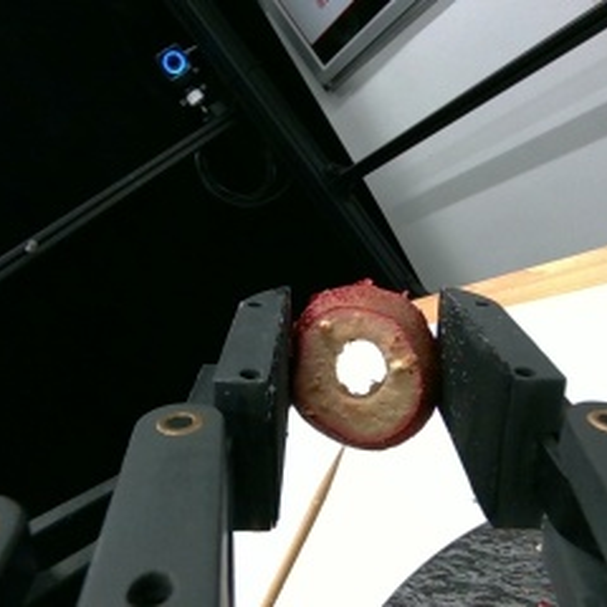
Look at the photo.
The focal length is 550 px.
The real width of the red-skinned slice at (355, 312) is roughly 0.026 m.
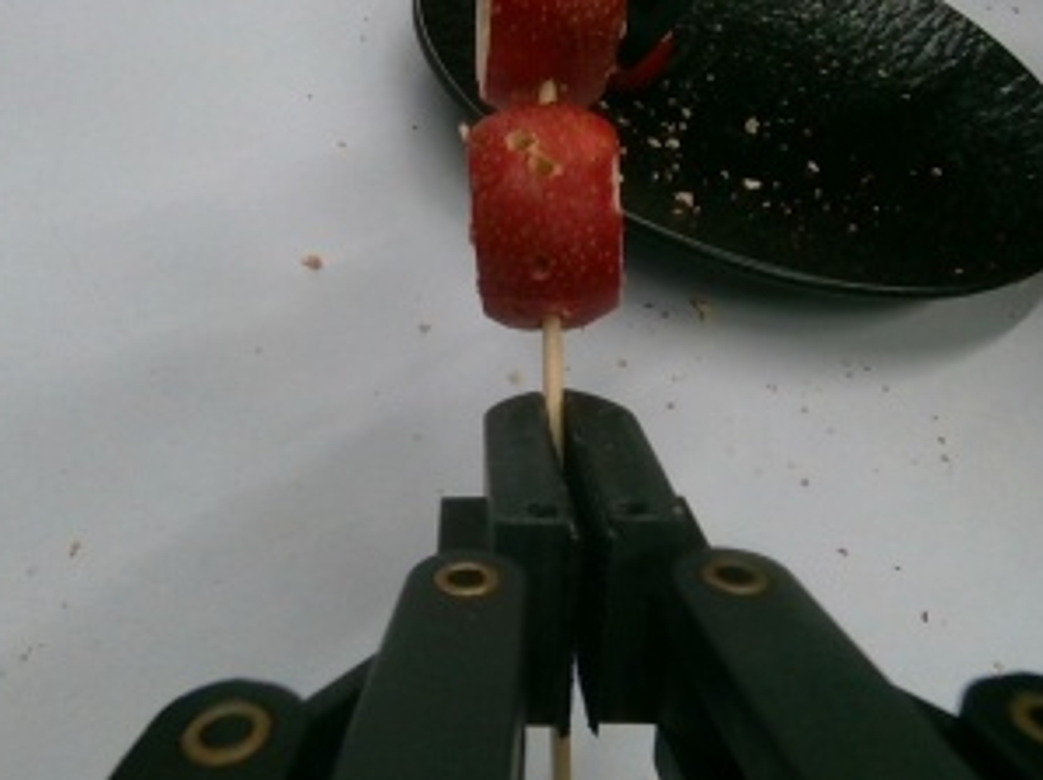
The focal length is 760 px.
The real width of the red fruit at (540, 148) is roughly 0.018 m.
